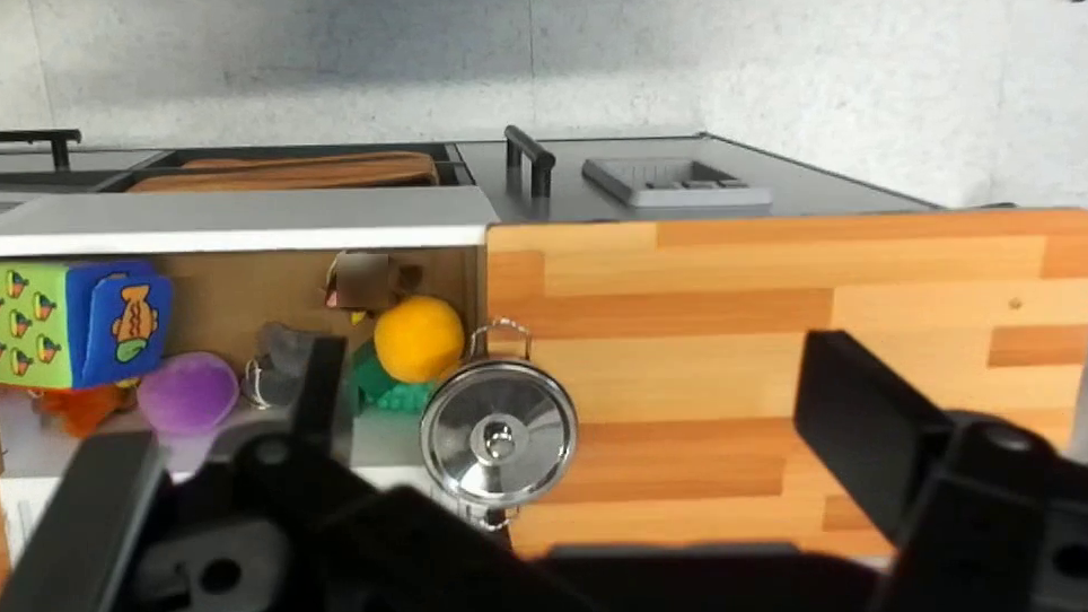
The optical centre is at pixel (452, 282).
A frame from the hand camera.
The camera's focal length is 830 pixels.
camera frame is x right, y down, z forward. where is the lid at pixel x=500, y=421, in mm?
[32, 87, 515]

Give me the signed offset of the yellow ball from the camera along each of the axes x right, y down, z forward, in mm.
[-20, 33, 586]

